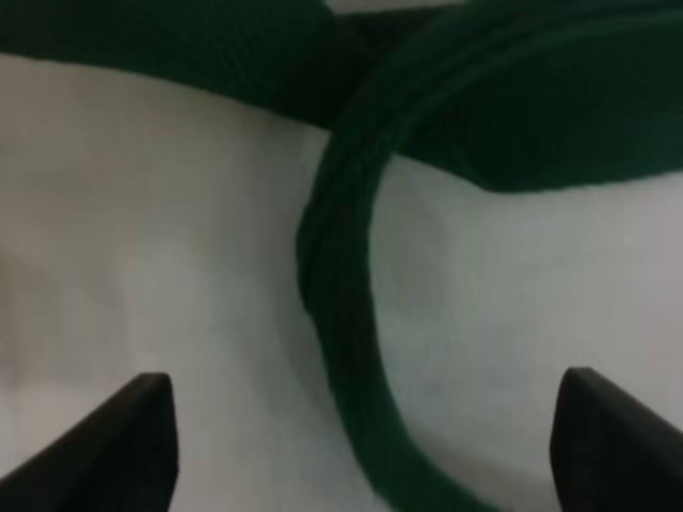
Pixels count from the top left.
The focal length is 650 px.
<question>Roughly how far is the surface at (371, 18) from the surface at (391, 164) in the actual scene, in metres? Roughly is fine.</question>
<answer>I'd say 0.04 metres.</answer>
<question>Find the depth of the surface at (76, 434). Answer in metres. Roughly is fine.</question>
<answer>That's 0.10 metres.</answer>
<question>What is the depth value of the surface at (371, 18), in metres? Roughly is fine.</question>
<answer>Somewhere near 0.15 metres.</answer>
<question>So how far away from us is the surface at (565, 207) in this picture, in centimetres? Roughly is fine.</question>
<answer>Roughly 17 centimetres.</answer>
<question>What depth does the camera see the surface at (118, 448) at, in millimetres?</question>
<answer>Around 97 millimetres.</answer>
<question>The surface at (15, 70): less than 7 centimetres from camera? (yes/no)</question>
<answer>No.</answer>
